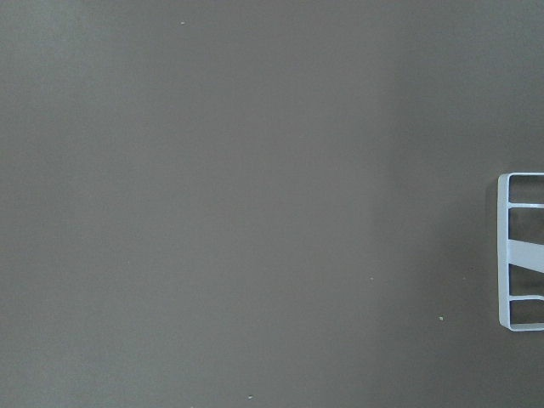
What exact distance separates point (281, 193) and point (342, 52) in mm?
130

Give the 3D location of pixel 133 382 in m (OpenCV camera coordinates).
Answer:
(-0.119, 0.150, 0.338)

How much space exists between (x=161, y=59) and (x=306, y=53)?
123 millimetres

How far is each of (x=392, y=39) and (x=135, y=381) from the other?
14.31 inches

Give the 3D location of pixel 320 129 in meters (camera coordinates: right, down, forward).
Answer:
(0.041, -0.065, 0.335)

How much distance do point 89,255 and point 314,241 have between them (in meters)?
0.192

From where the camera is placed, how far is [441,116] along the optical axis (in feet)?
1.097

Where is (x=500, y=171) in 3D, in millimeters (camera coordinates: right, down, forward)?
(193, -30, 335)

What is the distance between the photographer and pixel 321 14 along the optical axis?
33.4 centimetres

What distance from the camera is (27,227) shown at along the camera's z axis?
13.27 inches

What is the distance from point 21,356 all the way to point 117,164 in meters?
0.185

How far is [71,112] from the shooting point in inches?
13.23

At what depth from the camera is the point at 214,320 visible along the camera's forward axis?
0.337 metres

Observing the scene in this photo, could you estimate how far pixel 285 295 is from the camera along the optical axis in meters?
0.337

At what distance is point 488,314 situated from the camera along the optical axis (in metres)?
0.336

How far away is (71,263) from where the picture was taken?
13.27 inches

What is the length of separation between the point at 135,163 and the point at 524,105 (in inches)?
13.12

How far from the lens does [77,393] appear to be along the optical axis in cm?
33.8
